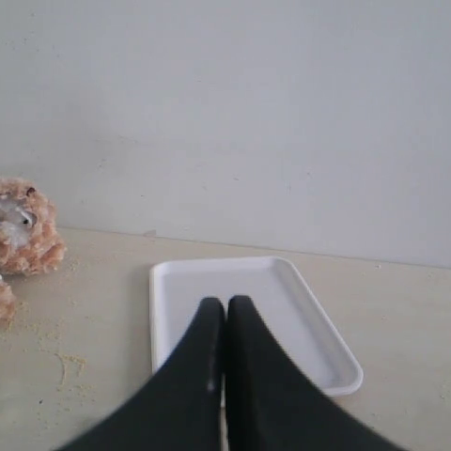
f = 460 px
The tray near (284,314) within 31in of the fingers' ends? Yep
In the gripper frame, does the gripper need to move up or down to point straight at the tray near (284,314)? Down
